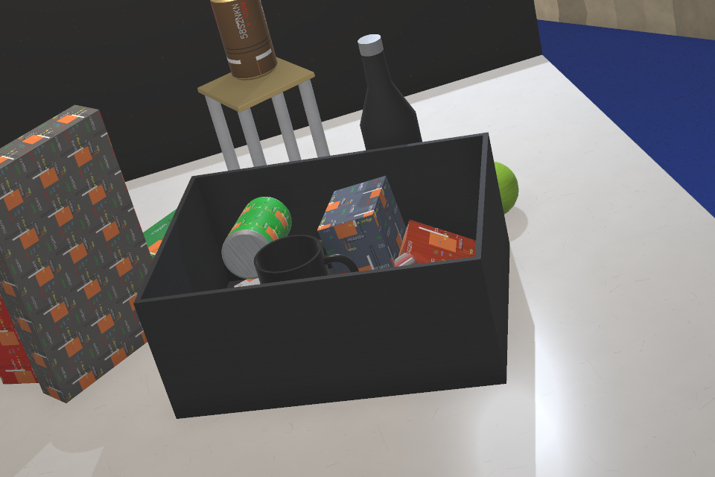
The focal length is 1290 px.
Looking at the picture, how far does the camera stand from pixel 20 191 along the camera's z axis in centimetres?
152.1

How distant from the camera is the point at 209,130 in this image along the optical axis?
2.190 meters

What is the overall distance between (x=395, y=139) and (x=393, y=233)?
154 millimetres

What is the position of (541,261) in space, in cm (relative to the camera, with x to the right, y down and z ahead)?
(23.8, 2.9, 166.8)

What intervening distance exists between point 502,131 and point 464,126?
7.3 centimetres

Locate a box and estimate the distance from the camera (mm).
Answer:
(70, 252), 1591 mm

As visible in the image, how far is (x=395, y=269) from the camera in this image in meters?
1.403

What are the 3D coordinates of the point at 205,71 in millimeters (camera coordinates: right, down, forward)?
(-252, -278, 2140)

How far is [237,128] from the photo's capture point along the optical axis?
2199 mm

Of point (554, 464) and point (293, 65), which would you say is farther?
point (293, 65)

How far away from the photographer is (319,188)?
5.577 feet

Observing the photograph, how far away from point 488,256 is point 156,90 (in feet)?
2.861

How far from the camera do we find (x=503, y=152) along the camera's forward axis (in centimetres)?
194.8

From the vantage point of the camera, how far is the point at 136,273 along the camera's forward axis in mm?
1676

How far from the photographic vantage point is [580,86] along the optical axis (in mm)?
4056

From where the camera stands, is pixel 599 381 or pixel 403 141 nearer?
pixel 599 381

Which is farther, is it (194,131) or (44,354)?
(194,131)

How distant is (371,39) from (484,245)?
0.353m
